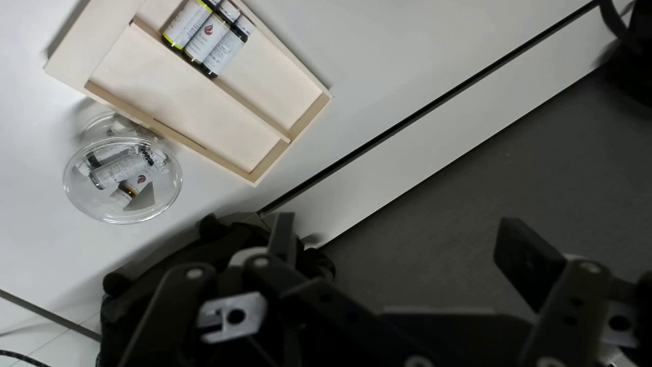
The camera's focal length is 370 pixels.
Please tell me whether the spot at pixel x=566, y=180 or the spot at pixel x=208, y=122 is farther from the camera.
The farther one is the spot at pixel x=566, y=180.
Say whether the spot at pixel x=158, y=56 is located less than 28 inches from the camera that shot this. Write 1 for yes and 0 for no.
1
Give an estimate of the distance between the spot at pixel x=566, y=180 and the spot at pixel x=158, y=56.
I get 27.6 inches.
